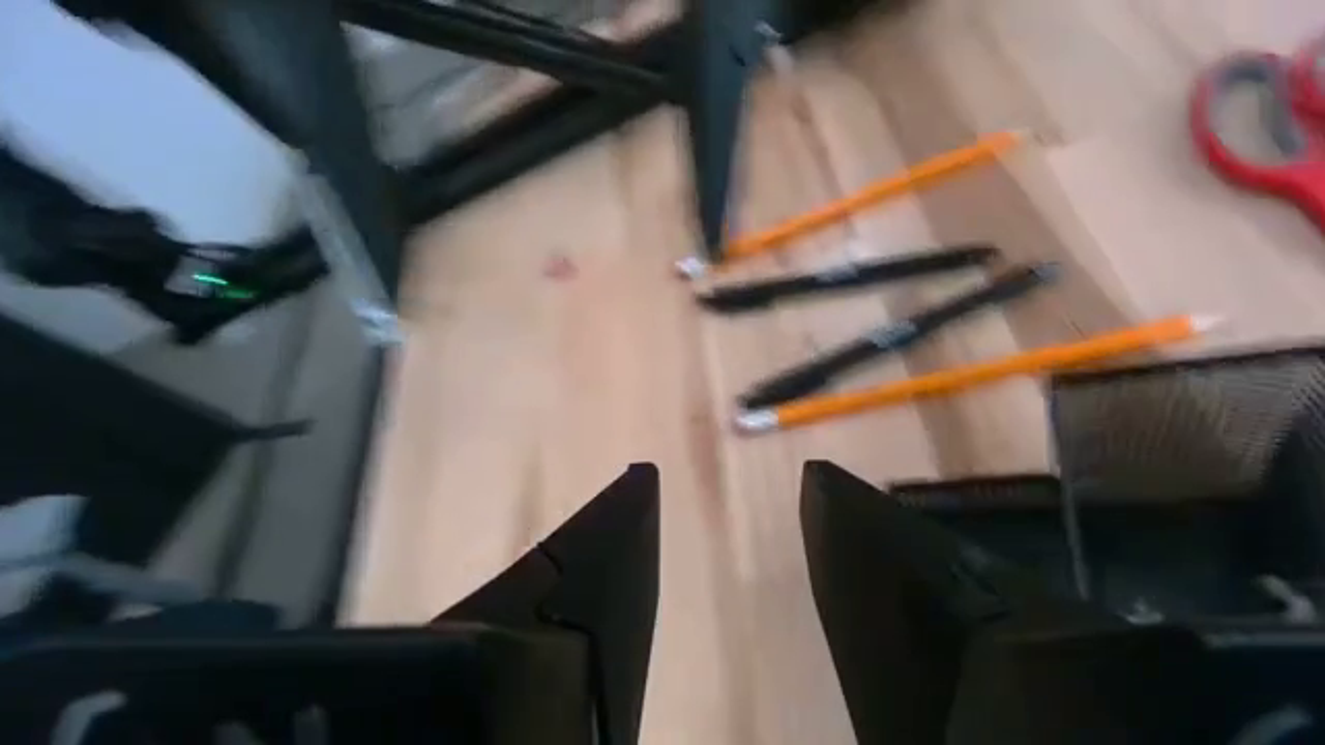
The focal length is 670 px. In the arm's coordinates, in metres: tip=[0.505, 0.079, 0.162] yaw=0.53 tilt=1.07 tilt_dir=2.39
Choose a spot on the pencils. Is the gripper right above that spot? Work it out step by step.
Pencils: at (974, 369)
Going straight down, the gripper lands at: (934, 683)
Gap right in the image ≈ 0.042 m
Gap up in the image ≈ 0.112 m
Image right, in the arm's axes = (cos(yaw), sin(yaw)) = (cos(0.53), sin(0.53)) = (0.863, 0.506)
Image up, in the arm's axes = (-sin(yaw), cos(yaw)) = (-0.506, 0.863)
Move = gap right · image right + gap up · image up = 0.042 · (0.863, 0.506) + 0.112 · (-0.506, 0.863) = (-0.020, 0.118) m
Goal = tip + move = (0.505, 0.079) + (-0.020, 0.118) = (0.485, 0.197) m
Length of the move = √((-0.020)² + 0.118²) = 0.120 m
Lined up (within 0.02 m)? 0.120 ≥ 0.02, so no
